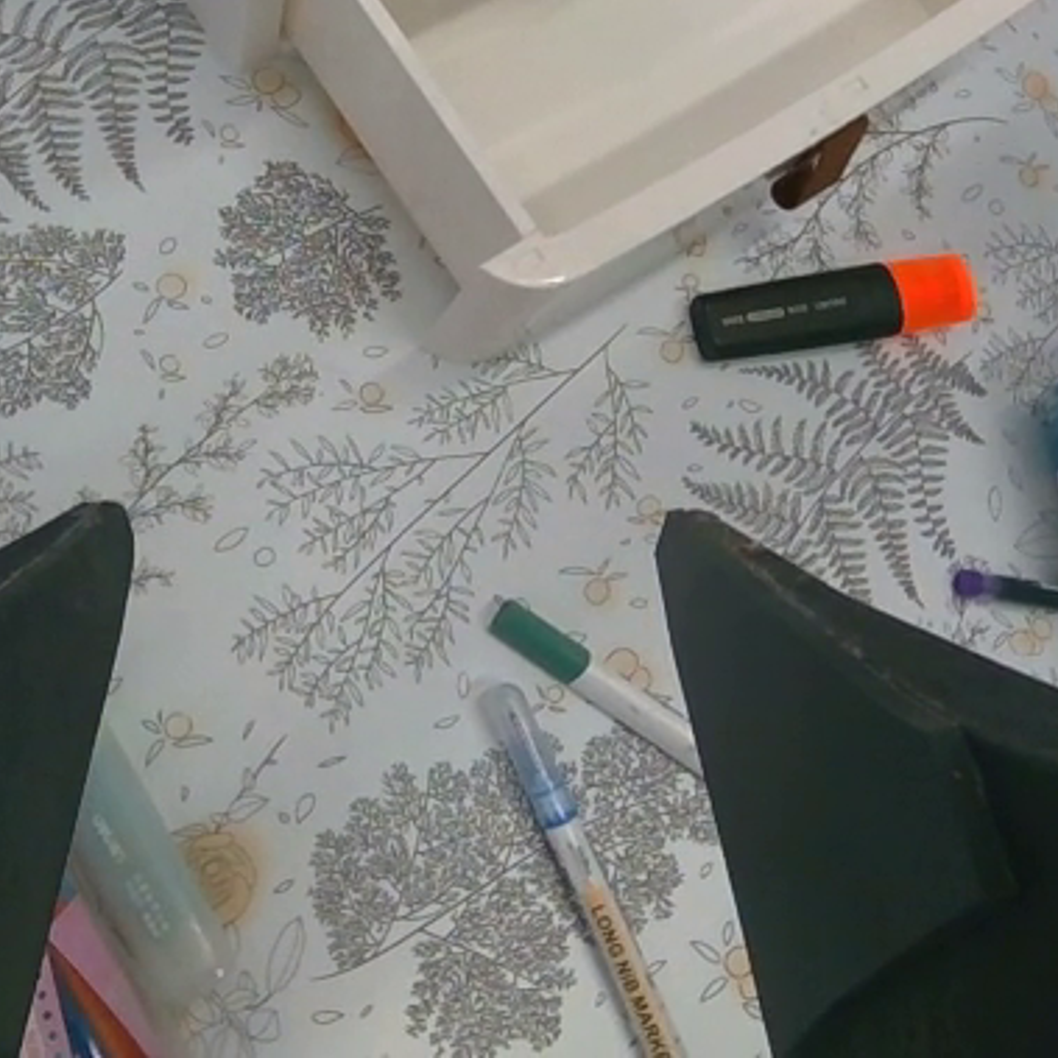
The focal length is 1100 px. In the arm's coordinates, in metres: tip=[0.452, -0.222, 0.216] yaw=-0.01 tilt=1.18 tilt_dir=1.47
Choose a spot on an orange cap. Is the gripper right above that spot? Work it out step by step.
Orange cap: at (936, 288)
Spot straight below the gripper: (263, 638)
Offset right in the image ~ 0.231 m
Offset up in the image ~ 0.125 m
Image right, in the arm's axes = (cos(yaw), sin(yaw)) = (cos(-0.01), sin(-0.01)) = (1.000, -0.010)
Image up, in the arm's axes = (-sin(yaw), cos(yaw)) = (0.010, 1.000)
Move = offset right * image right + offset up * image up = 0.231 * (1.000, -0.010) + 0.125 * (0.010, 1.000) = (0.232, 0.123) m
Goal = tip + move = (0.452, -0.222) + (0.232, 0.123) = (0.684, -0.099) m
Distance to move = sqrt(0.232**2 + 0.123**2) = 0.263 m
Lined up (within 0.02 m)? 0.263 >= 0.02, so no
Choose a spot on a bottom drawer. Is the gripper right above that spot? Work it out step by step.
Bottom drawer: at (576, 65)
Spot straight below the gripper: (263, 638)
Offset right in the image ~ 0.102 m
Offset up in the image ~ 0.204 m
Image right, in the arm's axes = (cos(yaw), sin(yaw)) = (cos(-0.01), sin(-0.01)) = (1.000, -0.010)
Image up, in the arm's axes = (-sin(yaw), cos(yaw)) = (0.010, 1.000)
Move = offset right * image right + offset up * image up = 0.102 * (1.000, -0.010) + 0.204 * (0.010, 1.000) = (0.104, 0.203) m
Goal = tip + move = (0.452, -0.222) + (0.104, 0.203) = (0.556, -0.019) m
Distance to move = sqrt(0.104**2 + 0.203**2) = 0.228 m
Lined up (within 0.02 m)? 0.228 >= 0.02, so no
